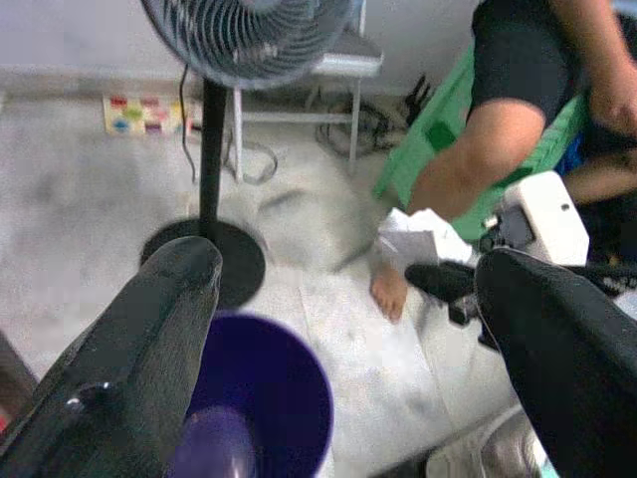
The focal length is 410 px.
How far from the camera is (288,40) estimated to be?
1.691 feet

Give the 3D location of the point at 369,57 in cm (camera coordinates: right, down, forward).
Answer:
(13.1, -49.3, 109.7)

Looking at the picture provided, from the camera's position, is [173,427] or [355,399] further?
[355,399]

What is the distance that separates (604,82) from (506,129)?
0.22m

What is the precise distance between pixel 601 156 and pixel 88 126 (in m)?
1.38

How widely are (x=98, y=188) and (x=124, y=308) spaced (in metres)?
1.10

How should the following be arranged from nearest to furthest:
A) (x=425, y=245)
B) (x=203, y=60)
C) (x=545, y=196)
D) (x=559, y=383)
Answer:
1. (x=559, y=383)
2. (x=545, y=196)
3. (x=425, y=245)
4. (x=203, y=60)

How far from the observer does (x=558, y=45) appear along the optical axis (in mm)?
759

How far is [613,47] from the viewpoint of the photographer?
727mm

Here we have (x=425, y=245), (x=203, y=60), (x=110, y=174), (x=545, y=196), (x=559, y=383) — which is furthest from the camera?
(x=110, y=174)

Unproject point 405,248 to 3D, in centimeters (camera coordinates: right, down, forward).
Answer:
(6.9, 0.8, 33.4)

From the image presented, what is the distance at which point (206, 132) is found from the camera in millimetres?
711

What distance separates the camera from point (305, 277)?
1.04m

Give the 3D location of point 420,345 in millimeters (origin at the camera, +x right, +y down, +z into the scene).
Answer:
(250, 268, 1022)

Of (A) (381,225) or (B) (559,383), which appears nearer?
(B) (559,383)

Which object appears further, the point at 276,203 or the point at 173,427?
the point at 276,203

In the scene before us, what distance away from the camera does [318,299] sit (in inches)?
39.94

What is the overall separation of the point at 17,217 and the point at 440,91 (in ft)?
3.52

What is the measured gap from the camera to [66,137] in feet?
3.60

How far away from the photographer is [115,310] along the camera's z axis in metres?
0.07

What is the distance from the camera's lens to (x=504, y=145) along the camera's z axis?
28.48 inches

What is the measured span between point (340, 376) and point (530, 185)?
76.0 cm

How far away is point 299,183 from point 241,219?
24.5 cm
